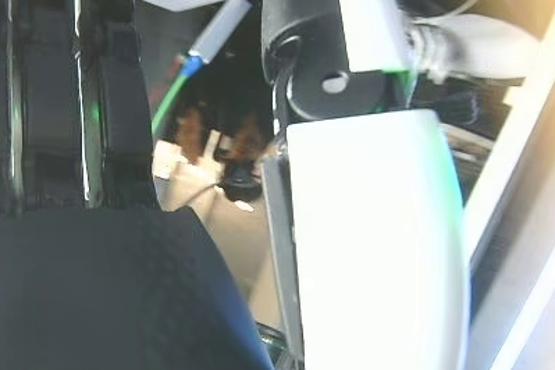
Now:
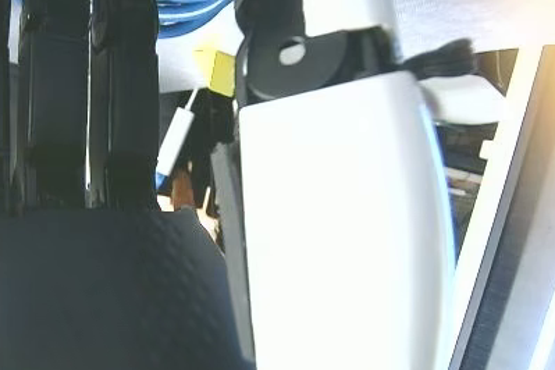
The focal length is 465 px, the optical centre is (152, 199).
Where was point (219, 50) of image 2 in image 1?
out of view
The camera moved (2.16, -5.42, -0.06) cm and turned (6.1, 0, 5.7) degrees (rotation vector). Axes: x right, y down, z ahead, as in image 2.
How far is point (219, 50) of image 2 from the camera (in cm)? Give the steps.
In image 1: out of view, so can't triangulate
Depth by eye ≈ 37.8 cm
